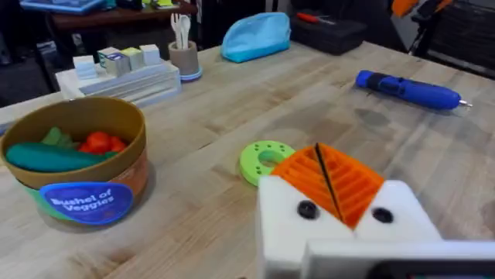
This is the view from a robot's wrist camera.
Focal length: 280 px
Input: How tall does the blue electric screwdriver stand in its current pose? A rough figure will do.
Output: It stands 4cm high.
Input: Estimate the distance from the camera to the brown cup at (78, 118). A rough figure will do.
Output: Close to 35cm.
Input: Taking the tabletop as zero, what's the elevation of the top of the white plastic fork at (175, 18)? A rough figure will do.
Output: Its top is 11cm up.
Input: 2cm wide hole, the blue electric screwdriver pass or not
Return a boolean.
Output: false
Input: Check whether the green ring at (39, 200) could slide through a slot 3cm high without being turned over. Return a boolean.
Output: false
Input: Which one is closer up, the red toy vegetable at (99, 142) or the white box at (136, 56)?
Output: The red toy vegetable is closest.
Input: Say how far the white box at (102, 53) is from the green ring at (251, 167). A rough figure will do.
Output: 35cm or so.
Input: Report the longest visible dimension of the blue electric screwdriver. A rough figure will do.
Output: 25cm.
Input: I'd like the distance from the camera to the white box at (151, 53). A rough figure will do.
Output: The camera is 53cm from the white box at (151, 53).
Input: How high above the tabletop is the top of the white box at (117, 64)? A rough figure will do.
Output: It reaches 8cm.
